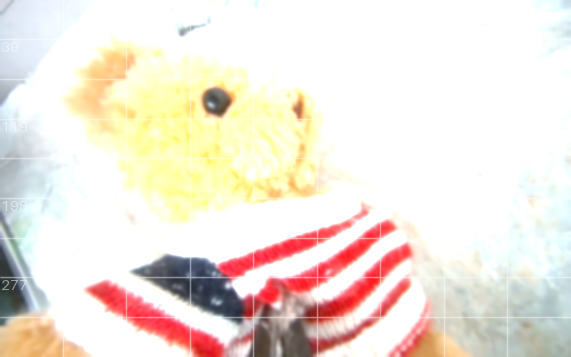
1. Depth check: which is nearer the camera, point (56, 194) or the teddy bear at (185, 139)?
The teddy bear at (185, 139).
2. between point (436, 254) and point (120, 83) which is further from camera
Point (436, 254).
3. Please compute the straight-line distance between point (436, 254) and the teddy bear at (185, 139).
0.184m.
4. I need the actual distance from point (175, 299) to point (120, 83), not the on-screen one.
0.102m.
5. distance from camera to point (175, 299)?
0.078m.
